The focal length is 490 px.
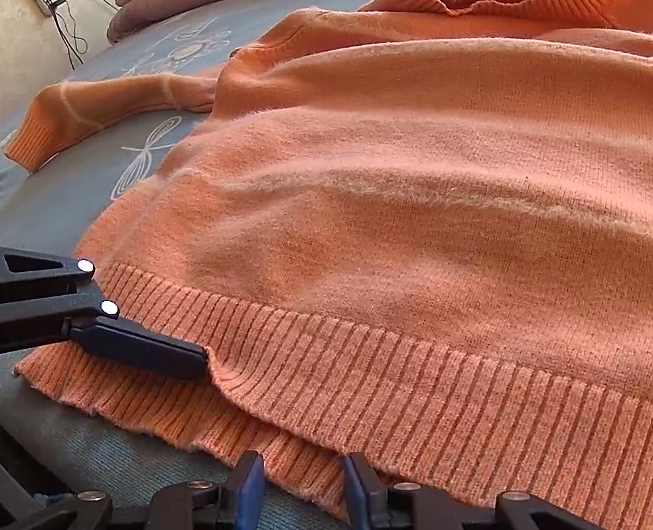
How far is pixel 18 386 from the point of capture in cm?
25.6

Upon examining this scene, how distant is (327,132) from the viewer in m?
0.34

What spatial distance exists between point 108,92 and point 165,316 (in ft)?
1.30

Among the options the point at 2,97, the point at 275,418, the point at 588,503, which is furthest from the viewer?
the point at 2,97

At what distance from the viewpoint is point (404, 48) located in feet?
1.16

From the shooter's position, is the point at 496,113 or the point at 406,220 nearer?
the point at 406,220

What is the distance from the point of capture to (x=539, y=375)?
15.9 centimetres

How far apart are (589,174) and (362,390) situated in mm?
164

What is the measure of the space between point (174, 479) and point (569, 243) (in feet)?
0.63

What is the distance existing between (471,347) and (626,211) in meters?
0.10

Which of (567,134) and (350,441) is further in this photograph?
(567,134)

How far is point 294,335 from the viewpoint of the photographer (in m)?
0.21

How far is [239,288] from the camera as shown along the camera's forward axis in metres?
0.24

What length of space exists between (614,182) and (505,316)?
10.6cm

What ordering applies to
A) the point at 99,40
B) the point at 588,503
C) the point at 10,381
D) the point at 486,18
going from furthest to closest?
the point at 99,40 → the point at 486,18 → the point at 10,381 → the point at 588,503

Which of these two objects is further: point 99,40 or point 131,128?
point 99,40

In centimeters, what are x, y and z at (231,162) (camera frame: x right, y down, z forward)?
(-6.4, -7.1, 33.0)

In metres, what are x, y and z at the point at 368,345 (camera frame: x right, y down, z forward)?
(0.016, 0.031, 0.191)

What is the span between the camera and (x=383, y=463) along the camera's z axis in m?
0.15

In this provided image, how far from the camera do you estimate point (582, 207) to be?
195 mm

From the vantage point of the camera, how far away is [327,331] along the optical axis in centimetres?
20.3

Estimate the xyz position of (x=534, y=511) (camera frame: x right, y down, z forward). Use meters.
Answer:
(0.039, 0.044, 0.077)

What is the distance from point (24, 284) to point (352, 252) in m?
0.15
